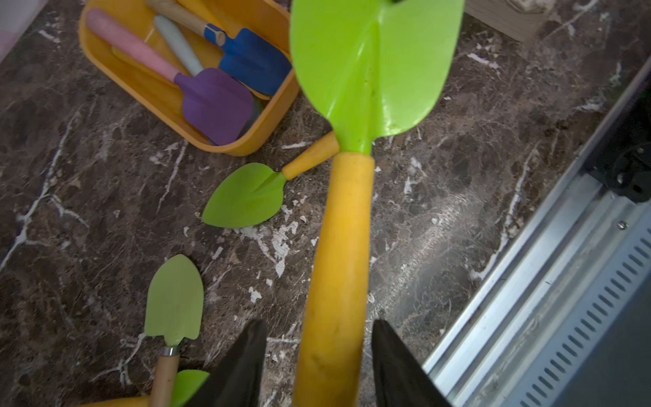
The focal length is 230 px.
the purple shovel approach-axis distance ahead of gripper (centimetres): 23.8
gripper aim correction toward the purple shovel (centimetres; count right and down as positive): [-12.1, -6.6]
